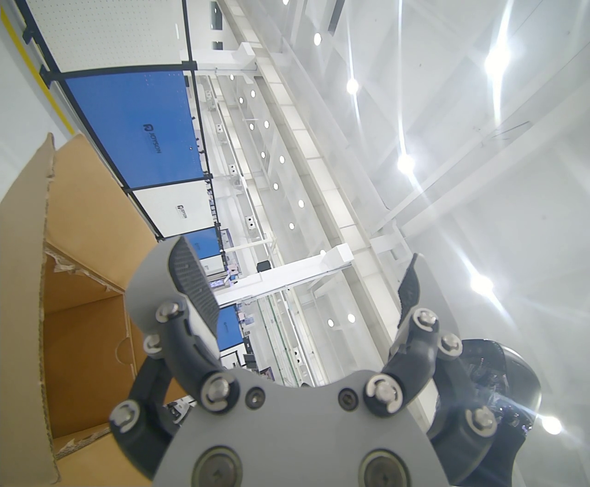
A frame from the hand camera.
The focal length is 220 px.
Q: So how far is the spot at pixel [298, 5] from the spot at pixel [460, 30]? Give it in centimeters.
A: 424.3 cm
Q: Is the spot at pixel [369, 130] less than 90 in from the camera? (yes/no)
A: no
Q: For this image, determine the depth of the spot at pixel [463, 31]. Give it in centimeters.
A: 276.6 cm
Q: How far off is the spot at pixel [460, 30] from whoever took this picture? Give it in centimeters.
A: 278.1 cm
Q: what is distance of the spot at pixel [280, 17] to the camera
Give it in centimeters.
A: 584.9 cm
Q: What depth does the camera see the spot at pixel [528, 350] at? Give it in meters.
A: 3.180 m
